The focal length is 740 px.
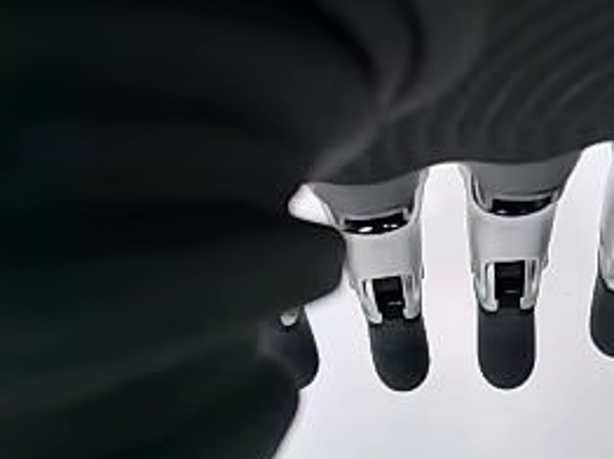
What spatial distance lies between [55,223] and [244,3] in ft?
0.06

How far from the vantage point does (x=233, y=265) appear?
62mm

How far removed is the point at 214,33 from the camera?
0.181ft

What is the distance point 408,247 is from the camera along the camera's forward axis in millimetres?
139

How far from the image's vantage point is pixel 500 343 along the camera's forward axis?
15.7cm

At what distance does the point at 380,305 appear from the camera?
0.15 meters

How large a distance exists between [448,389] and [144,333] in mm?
473

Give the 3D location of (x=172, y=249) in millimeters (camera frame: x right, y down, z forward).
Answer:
(-10, 2, 59)

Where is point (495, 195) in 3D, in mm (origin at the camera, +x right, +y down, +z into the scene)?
(32, -6, 127)

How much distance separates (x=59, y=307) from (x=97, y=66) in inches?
0.63

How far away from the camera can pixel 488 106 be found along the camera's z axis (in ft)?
0.27

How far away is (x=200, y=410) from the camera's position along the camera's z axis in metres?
0.06

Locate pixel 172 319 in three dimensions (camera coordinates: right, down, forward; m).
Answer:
(-0.010, 0.007, 0.059)

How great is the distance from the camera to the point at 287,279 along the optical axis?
0.07 meters

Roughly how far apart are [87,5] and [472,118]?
0.05 meters

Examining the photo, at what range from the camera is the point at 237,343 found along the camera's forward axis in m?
0.07
